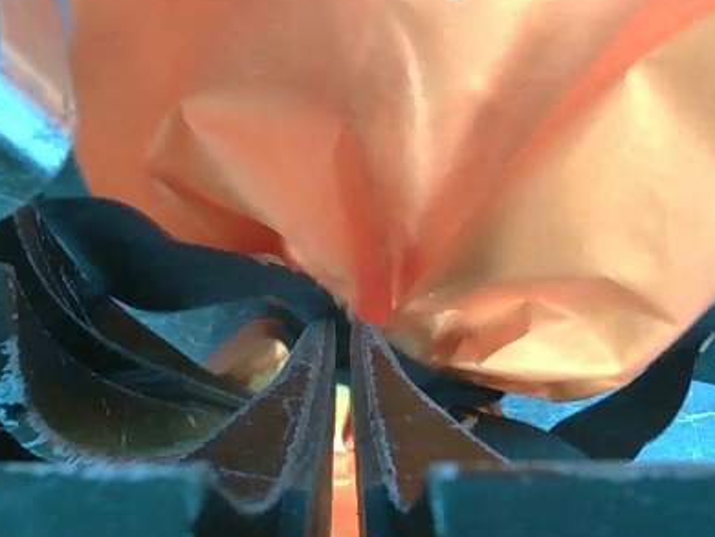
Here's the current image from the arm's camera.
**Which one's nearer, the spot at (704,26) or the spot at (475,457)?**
the spot at (475,457)

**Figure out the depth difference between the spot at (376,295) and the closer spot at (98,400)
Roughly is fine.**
2 cm

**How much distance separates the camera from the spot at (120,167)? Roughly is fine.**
16 cm

